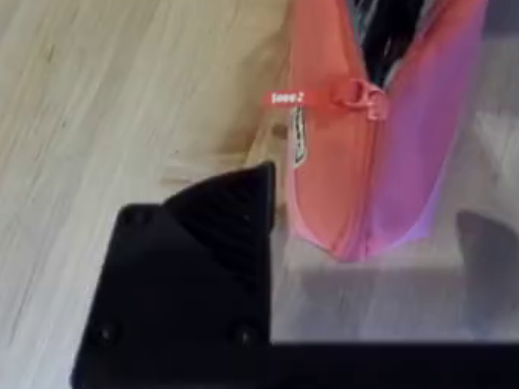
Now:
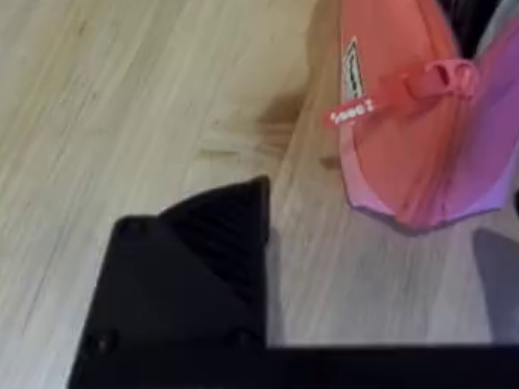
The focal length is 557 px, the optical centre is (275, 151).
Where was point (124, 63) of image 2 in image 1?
[91, 91]
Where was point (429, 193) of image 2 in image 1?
[354, 240]
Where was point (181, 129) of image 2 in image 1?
[144, 158]
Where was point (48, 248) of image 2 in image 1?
[28, 269]
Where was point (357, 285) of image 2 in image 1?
[298, 305]
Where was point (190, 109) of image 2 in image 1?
[153, 138]
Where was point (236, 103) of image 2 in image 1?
[195, 133]
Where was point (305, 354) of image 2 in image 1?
on the gripper
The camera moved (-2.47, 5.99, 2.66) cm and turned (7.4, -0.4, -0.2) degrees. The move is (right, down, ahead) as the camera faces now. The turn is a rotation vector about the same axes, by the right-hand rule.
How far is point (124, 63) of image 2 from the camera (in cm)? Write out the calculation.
In image 1: (91, 91)
Lens distortion: small
Without the rotation = (91, 91) rotated by (-7.4, 0.4, 0.2) degrees = (96, 163)
Parallax in y = 163 - 63 = 100 px
Pixels from centre = 163 - 151 = 12 px
Depth = (focal length * move down - pixels from centre * move ahead) / parallax = (557 * 5.99 - 12 * 2.66) / 100 = (3336.43 - 31.92) / 100 = 3304.51 / 100 = 33.0 cm
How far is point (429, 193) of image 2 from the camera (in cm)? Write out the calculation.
In image 1: (354, 240)
Lens distortion: small
Without the rotation = (354, 240) rotated by (-7.4, 0.4, 0.2) degrees = (360, 316)
Parallax in y = 316 - 193 = 123 px
Pixels from centre = 316 - 151 = 165 px
Depth = (focal length * move down - pixels from centre * move ahead) / parallax = (557 * 5.99 - 165 * 2.66) / 123 = (3336.43 - 438.9) / 123 = 2897.53 / 123 = 23.6 cm
